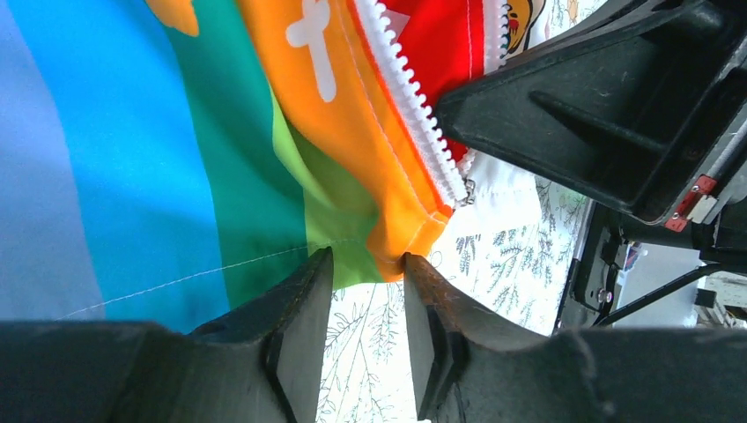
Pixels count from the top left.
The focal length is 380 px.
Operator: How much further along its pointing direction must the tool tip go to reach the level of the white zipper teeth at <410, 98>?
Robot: Approximately 1.5 centimeters
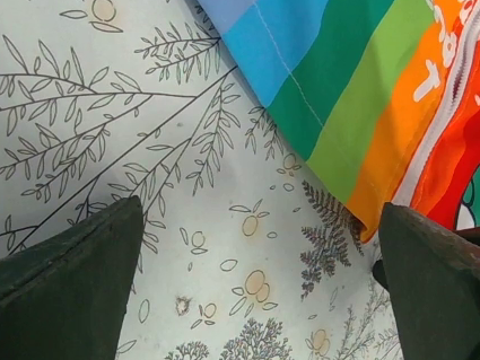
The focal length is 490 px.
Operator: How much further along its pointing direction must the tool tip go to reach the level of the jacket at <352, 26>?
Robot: Approximately 11.2 centimeters
